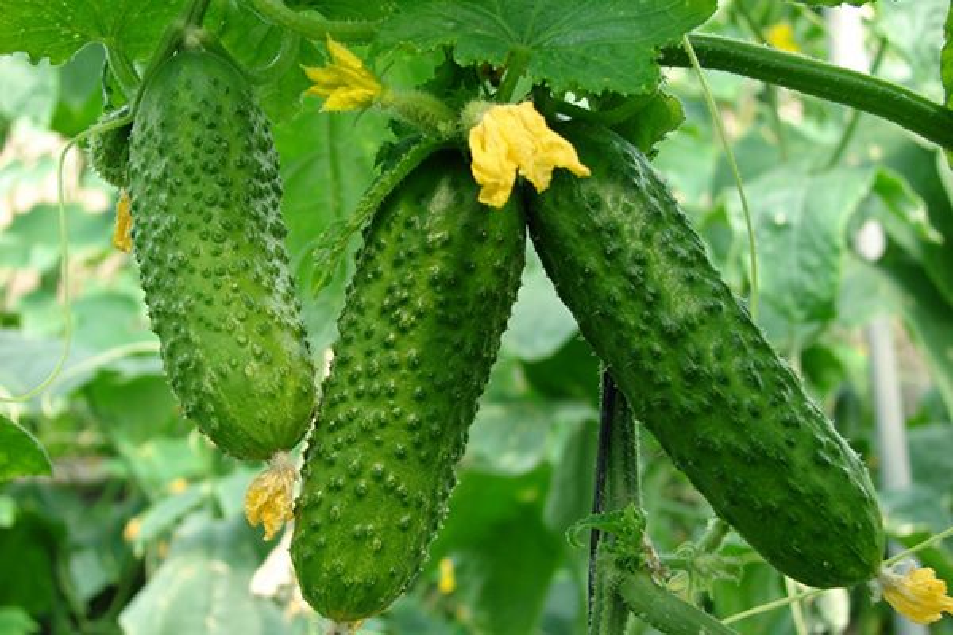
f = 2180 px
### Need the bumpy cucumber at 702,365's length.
Roughly 12.2 cm.

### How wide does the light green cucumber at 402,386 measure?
Roughly 3.4 cm.

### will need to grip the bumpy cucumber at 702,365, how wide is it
Roughly 3.4 cm.

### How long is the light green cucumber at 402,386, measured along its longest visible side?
Roughly 10.9 cm.

